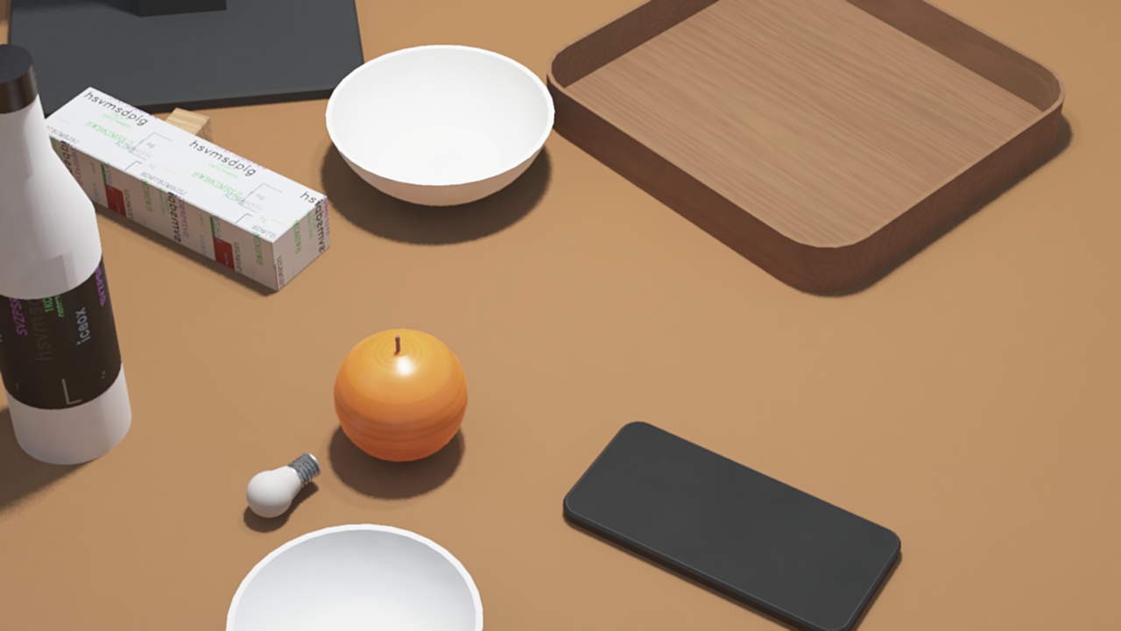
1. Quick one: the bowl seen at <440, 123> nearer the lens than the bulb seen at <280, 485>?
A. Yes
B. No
B
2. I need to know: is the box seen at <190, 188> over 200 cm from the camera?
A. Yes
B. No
B
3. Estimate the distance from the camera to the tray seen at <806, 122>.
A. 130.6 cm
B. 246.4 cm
A
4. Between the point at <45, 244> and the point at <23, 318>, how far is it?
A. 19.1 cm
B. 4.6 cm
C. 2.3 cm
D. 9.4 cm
B
